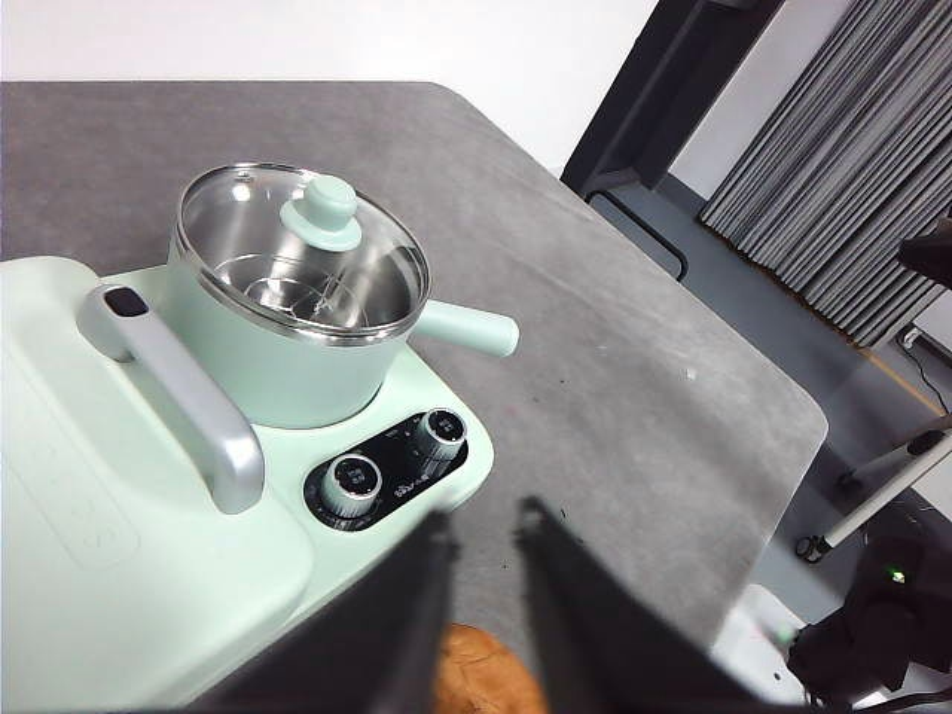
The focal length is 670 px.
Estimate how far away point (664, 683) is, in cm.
6.9
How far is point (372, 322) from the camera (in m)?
0.422
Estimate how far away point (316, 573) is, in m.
0.369
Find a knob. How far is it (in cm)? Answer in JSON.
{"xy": [351, 479], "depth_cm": 40.1}
